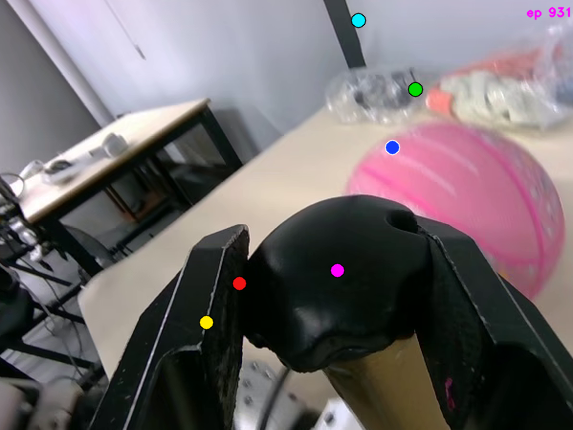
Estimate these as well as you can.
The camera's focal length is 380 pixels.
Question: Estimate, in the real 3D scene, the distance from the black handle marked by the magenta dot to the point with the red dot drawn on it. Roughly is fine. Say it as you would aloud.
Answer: Two centimetres.

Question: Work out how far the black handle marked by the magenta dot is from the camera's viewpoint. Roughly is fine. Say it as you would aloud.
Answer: Seven centimetres.

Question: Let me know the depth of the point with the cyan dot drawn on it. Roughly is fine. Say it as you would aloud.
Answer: Ninety-five centimetres.

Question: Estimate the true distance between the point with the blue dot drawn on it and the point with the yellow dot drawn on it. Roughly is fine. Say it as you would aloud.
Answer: Twenty-seven centimetres.

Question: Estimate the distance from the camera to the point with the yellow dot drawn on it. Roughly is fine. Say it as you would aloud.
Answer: Six centimetres.

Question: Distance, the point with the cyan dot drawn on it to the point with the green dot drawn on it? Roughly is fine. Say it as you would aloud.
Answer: Thirty-eight centimetres.

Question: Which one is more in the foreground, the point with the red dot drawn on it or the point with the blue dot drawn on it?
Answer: The point with the red dot drawn on it.

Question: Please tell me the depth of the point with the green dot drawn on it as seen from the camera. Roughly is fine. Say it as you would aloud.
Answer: Sixty-nine centimetres.

